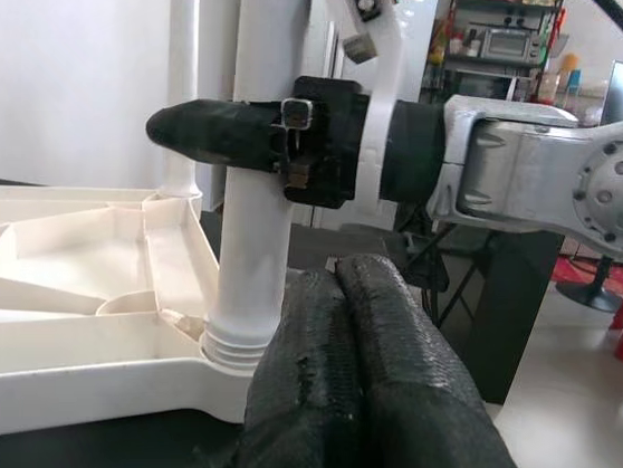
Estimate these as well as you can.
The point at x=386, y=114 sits 19.2 centimeters from the camera.
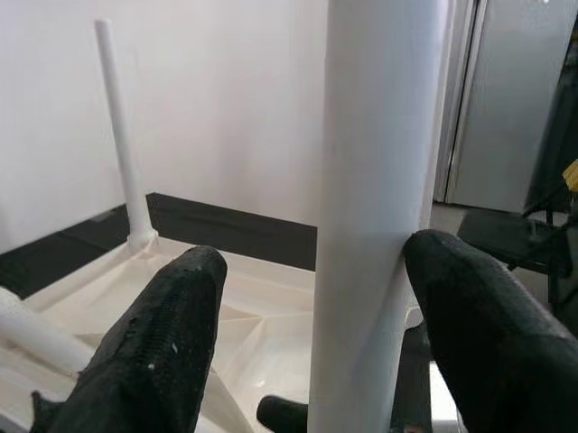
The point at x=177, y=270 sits 8.1 centimeters from the camera.
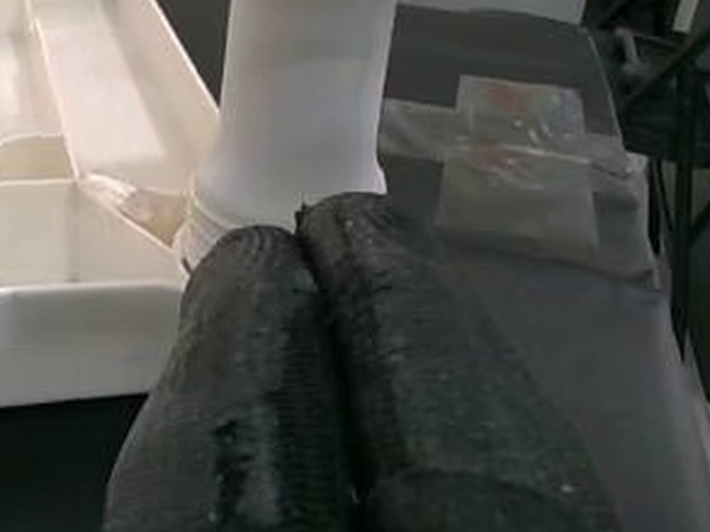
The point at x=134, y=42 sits 38.7 centimeters from the camera.
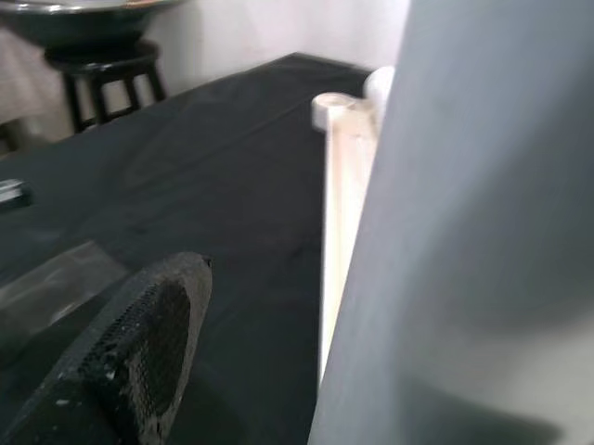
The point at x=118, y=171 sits 41.4 centimeters from the camera.
